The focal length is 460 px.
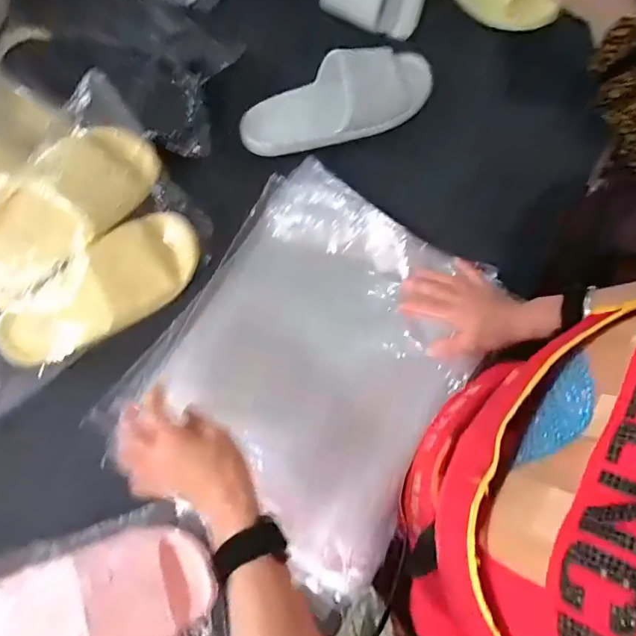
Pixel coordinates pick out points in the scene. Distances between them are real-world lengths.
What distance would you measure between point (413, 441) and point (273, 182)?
0.36 meters

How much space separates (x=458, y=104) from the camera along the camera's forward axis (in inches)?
28.29

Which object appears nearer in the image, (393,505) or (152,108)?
(393,505)

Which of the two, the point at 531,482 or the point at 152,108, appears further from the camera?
the point at 152,108

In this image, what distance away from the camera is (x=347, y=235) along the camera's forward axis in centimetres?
59.4

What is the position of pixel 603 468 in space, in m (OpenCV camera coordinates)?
(0.119, 0.063, 0.195)

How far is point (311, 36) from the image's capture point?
668 mm

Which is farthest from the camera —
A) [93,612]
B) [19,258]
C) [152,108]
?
[152,108]

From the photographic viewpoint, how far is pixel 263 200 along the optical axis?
0.58 metres

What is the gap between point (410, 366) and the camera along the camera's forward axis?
0.58 m

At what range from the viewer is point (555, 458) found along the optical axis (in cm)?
21.0

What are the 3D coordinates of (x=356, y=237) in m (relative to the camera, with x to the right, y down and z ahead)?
(0.049, -0.104, 0.594)

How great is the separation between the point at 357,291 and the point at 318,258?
0.215ft

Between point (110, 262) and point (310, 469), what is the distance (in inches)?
13.44

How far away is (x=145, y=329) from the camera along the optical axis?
59.3cm

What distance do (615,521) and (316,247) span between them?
0.46 m

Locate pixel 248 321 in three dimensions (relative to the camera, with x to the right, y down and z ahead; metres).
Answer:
(-0.085, 0.004, 0.573)

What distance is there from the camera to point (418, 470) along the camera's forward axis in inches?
18.51

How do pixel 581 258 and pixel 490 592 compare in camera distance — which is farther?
pixel 581 258

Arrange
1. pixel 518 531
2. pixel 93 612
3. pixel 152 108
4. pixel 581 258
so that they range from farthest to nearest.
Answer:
pixel 581 258
pixel 152 108
pixel 93 612
pixel 518 531

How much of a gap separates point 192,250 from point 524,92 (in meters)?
0.54

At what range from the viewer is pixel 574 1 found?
674 millimetres

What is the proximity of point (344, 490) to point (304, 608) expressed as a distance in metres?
0.22
